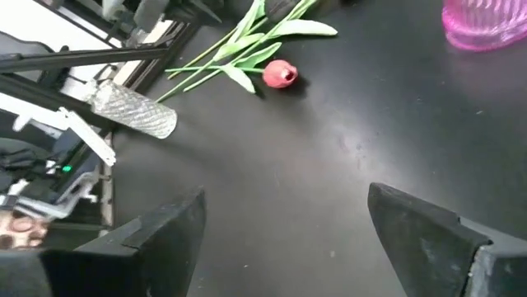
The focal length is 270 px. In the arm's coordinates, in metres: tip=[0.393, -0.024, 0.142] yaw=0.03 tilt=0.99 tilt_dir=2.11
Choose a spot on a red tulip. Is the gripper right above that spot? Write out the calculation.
Red tulip: pixel (281, 73)
Going straight down, the gripper lands at: (389, 235)
Error right in the picture ≈ -0.074 m
Error up in the picture ≈ 0.178 m
Picture right, in the arm's axes = (cos(yaw), sin(yaw)) = (cos(0.03), sin(0.03)) = (1.000, 0.030)
Picture up, in the arm's axes = (-sin(yaw), cos(yaw)) = (-0.030, 1.000)
Move = error right × picture right + error up × picture up = -0.074 × (1.000, 0.030) + 0.178 × (-0.030, 1.000) = (-0.079, 0.176) m
Goal = tip + move = (0.393, -0.024) + (-0.079, 0.176) = (0.314, 0.152) m
Distance to move = √((-0.079)² + 0.176²) = 0.193 m
Lined up (within 0.02 m)? 0.193 ≥ 0.02, so no
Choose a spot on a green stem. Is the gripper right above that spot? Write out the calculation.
Green stem: pixel (226, 38)
Going straight down, the gripper lands at: (389, 235)
Error right in the picture ≈ -0.197 m
Error up in the picture ≈ 0.336 m
Picture right, in the arm's axes = (cos(yaw), sin(yaw)) = (cos(0.03), sin(0.03)) = (1.000, 0.030)
Picture up, in the arm's axes = (-sin(yaw), cos(yaw)) = (-0.030, 1.000)
Move = error right × picture right + error up × picture up = -0.197 × (1.000, 0.030) + 0.336 × (-0.030, 1.000) = (-0.207, 0.330) m
Goal = tip + move = (0.393, -0.024) + (-0.207, 0.330) = (0.186, 0.306) m
Distance to move = √((-0.207)² + 0.330²) = 0.390 m
Lined up (within 0.02 m)? 0.390 ≥ 0.02, so no
